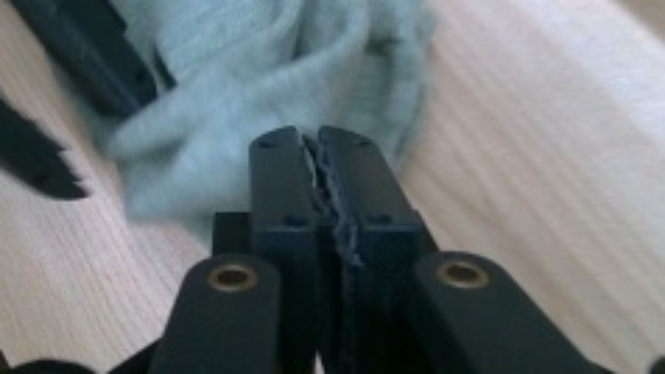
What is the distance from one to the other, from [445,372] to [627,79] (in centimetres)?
11.3

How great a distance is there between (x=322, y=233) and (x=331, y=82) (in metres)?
0.05

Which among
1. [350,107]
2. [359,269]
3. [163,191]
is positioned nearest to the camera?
[359,269]

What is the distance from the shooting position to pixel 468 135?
0.15 metres

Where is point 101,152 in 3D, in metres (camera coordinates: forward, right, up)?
(0.157, -0.062, 0.009)

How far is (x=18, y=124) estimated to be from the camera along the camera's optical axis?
117 mm

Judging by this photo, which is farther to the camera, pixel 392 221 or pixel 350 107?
pixel 350 107

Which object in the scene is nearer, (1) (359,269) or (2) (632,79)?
(1) (359,269)

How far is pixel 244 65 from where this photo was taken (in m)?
0.12

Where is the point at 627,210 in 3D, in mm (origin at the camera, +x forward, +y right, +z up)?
(142, 64, -5)

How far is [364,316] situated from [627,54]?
0.11 m

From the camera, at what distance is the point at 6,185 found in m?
0.16

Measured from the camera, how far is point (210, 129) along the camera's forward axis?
0.377 ft

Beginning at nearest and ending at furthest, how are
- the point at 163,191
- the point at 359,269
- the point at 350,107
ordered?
the point at 359,269 < the point at 163,191 < the point at 350,107

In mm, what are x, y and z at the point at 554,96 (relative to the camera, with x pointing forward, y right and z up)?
(148, 51, 21)

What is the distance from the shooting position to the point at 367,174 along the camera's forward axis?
3.10 inches

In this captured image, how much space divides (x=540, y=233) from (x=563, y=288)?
0.01 m

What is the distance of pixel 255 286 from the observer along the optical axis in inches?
2.36

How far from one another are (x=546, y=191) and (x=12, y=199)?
5.48 inches

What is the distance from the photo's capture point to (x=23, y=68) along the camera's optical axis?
0.551 feet

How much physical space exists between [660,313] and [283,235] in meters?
0.11

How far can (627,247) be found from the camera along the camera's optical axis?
14.2cm

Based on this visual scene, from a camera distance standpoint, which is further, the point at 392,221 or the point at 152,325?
the point at 152,325
